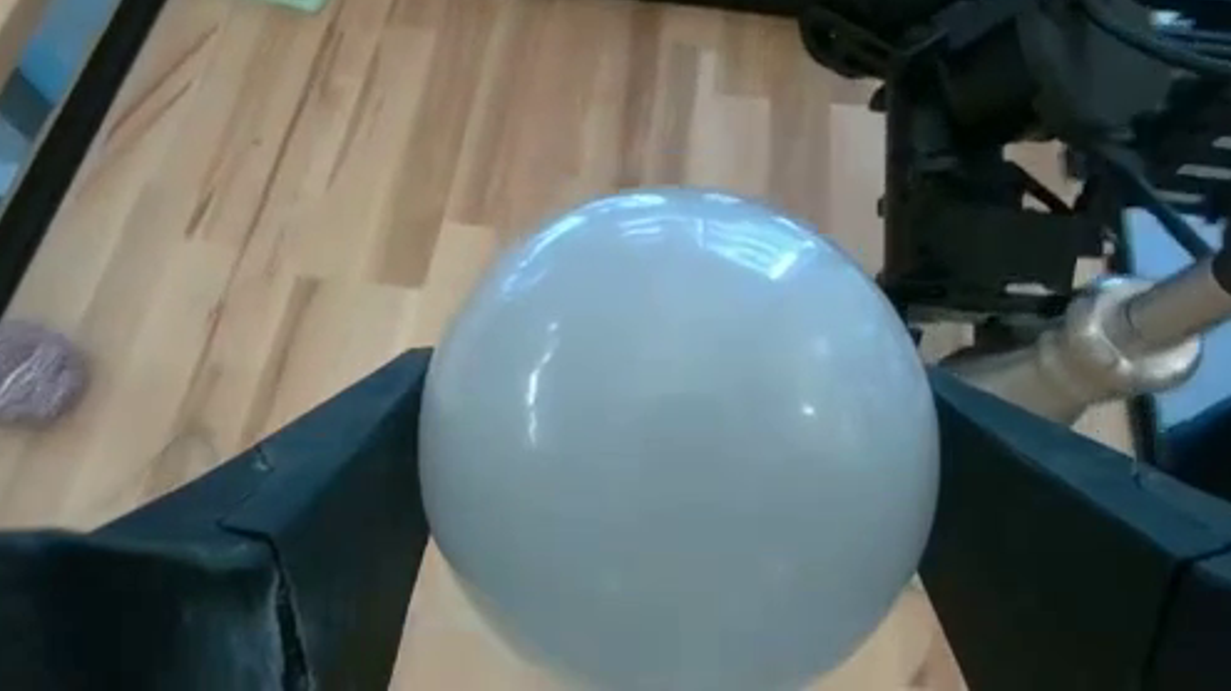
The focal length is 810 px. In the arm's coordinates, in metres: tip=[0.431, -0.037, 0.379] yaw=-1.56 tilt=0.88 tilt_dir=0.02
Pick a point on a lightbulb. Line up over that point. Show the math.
Lightbulb: pixel (677, 408)
Spot straight below the gripper: (640, 390)
Error right in the image ≈ 0.001 m
Error up in the image ≈ -0.013 m
Image right, in the arm's axes = (cos(yaw), sin(yaw)) = (cos(-1.56), sin(-1.56)) = (0.011, -1.000)
Image up, in the arm's axes = (-sin(yaw), cos(yaw)) = (1.000, 0.011)
Move = error right * image right + error up * image up = 0.001 * (0.011, -1.000) + (-0.013) * (1.000, 0.011) = (-0.013, -0.001) m
Goal = tip + move = (0.431, -0.037) + (-0.013, -0.001) = (0.418, -0.038) m
Length of the move = sqrt((-0.013)^2 + (-0.001)^2) = 0.013 m
Lined up before the move (within 0.02 m)? 0.013 < 0.02, so yes
